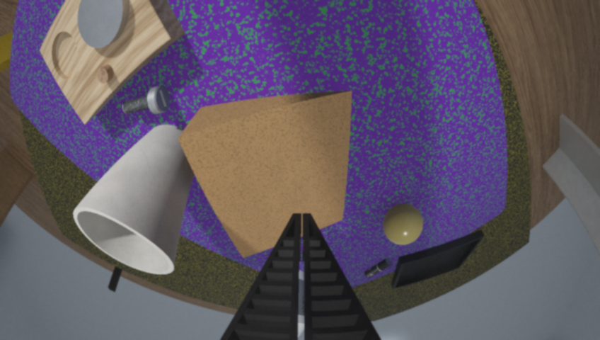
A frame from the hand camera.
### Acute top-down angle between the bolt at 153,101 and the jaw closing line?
Approximately 2 deg.

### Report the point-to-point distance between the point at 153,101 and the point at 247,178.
Approximately 3.3 inches.

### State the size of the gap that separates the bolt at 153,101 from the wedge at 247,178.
Approximately 0.9 inches.

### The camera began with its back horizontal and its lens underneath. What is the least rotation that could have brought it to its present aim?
Approximately 41 deg.

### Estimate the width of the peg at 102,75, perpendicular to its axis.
Approximately 0.4 inches.

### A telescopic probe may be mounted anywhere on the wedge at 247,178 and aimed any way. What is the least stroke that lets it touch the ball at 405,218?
Approximately 1.7 inches.

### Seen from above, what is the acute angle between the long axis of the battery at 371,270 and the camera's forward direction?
Approximately 30 deg.

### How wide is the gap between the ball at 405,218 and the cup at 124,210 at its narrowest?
Approximately 7.0 inches.

